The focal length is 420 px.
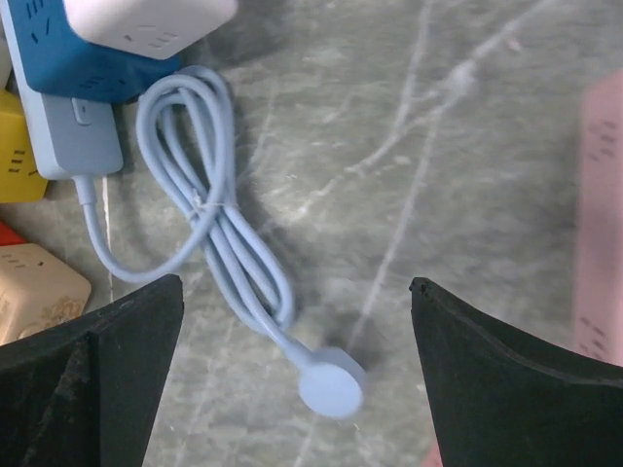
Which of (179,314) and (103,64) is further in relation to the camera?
(103,64)

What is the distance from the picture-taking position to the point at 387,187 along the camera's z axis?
0.248 m

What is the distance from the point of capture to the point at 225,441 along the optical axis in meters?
0.287

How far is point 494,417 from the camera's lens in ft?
0.263

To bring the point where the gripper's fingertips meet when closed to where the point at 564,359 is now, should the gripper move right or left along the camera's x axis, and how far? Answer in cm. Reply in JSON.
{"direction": "right", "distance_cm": 5.2}

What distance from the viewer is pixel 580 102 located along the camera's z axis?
0.730 feet

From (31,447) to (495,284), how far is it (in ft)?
0.749

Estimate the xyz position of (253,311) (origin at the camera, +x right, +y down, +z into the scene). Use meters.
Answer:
(-0.032, 0.043, 0.235)

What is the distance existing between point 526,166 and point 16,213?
1.127 feet

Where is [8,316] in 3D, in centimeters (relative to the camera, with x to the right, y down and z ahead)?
(-17.6, 4.8, 24.3)

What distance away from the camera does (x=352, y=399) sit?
22.7 cm

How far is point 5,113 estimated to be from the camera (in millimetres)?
241

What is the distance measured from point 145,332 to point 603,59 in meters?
0.252

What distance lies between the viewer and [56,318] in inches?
10.71

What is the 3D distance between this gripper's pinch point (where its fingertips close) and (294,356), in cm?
9.4

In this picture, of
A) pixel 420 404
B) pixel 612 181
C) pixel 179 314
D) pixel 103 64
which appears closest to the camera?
pixel 179 314

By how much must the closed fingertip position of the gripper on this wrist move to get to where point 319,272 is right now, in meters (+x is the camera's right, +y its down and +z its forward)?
(0.011, 0.006, 0.112)

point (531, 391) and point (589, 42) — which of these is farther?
point (589, 42)

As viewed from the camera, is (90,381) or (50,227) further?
(50,227)

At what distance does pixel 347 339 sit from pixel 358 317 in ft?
0.052

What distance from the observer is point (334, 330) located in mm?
263

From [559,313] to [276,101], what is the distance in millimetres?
204

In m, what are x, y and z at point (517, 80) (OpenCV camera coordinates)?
(0.112, -0.083, 0.228)

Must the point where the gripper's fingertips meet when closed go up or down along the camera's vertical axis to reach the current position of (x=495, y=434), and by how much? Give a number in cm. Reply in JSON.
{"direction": "down", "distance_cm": 2.0}

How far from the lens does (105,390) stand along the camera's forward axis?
0.094 metres

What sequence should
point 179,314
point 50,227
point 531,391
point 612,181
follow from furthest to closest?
1. point 50,227
2. point 612,181
3. point 179,314
4. point 531,391

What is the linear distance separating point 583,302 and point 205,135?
0.744 feet
